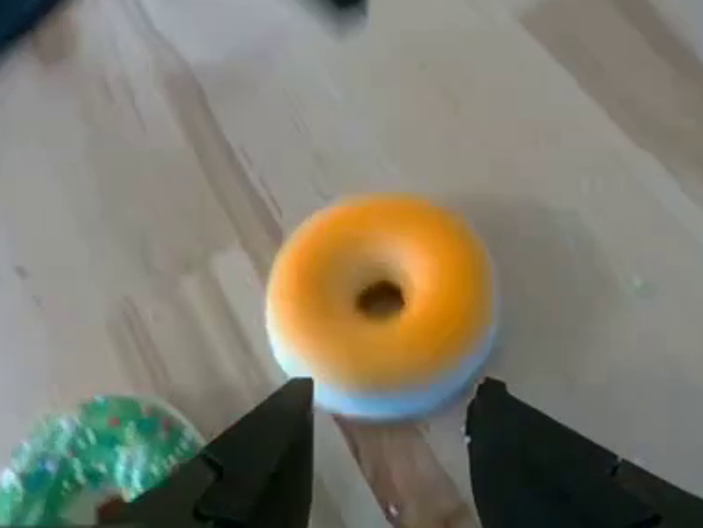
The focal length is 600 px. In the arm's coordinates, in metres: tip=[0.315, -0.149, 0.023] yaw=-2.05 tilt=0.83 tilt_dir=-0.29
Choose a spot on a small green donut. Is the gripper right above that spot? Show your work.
Small green donut: pixel (96, 456)
Going straight down, the gripper lands at: (407, 426)
Gap right in the image ~ -0.062 m
Gap up in the image ~ -0.005 m
Image right, in the arm's axes = (cos(yaw), sin(yaw)) = (cos(-2.05), sin(-2.05)) = (-0.461, -0.887)
Image up, in the arm's axes = (-sin(yaw), cos(yaw)) = (0.887, -0.461)
Move = gap right * image right + gap up * image up = -0.062 * (-0.461, -0.887) + (-0.005) * (0.887, -0.461) = (0.024, 0.057) m
New position = tip + move = (0.315, -0.149) + (0.024, 0.057) = (0.339, -0.092) m
Distance to move = sqrt(0.024**2 + 0.057**2) = 0.062 m
Lined up (within 0.02 m)? 0.062 >= 0.02, so no
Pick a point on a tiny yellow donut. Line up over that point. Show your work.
Tiny yellow donut: pixel (381, 285)
Going straight down, the gripper lands at: (407, 426)
Gap right in the image ~ -0.004 m
Gap up in the image ~ 0.029 m
Image right, in the arm's axes = (cos(yaw), sin(yaw)) = (cos(-2.05), sin(-2.05)) = (-0.461, -0.887)
Image up, in the arm's axes = (-sin(yaw), cos(yaw)) = (0.887, -0.461)
Move = gap right * image right + gap up * image up = -0.004 * (-0.461, -0.887) + 0.029 * (0.887, -0.461) = (0.028, -0.010) m
New position = tip + move = (0.315, -0.149) + (0.028, -0.010) = (0.343, -0.159) m
Distance to move = sqrt(0.028**2 + (-0.010)**2) = 0.030 m
Lined up before the move (within 0.02 m)? 0.030 >= 0.02, so no
